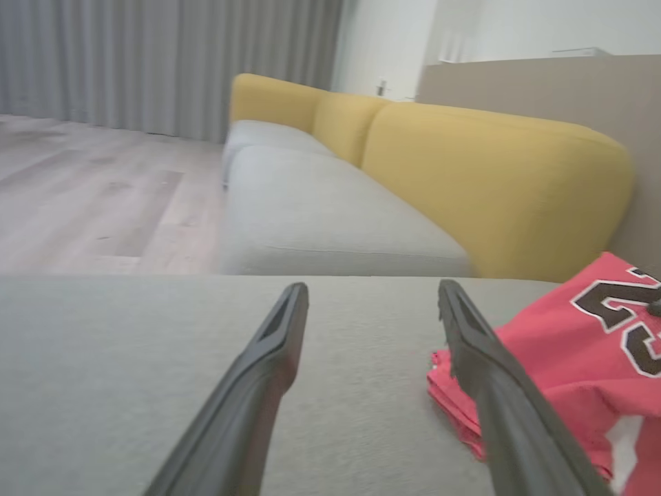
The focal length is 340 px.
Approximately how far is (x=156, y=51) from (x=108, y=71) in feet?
1.477

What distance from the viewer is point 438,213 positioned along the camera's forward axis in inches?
40.61

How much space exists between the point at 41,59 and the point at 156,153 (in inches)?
58.98

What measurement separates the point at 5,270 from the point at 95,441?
43.75 inches

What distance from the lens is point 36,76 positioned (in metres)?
3.072

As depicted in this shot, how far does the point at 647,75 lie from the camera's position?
744 millimetres

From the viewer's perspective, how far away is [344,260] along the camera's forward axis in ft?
2.250

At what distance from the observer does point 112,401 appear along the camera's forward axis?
9.72 inches

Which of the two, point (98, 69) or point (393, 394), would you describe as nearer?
point (393, 394)

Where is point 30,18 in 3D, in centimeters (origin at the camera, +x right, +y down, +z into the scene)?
(-242.9, -185.9, 290.4)

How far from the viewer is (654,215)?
28.10 inches

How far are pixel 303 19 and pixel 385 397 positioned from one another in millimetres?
3879

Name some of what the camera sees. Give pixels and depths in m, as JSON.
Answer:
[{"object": "garment", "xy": [591, 350], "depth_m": 0.240}]

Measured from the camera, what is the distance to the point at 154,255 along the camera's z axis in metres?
1.238

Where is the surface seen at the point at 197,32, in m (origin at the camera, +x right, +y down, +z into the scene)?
(-1.193, -1.941, 3.208)

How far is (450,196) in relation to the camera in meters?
0.984

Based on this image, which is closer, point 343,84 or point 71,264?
point 71,264

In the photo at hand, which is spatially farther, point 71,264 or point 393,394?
point 71,264
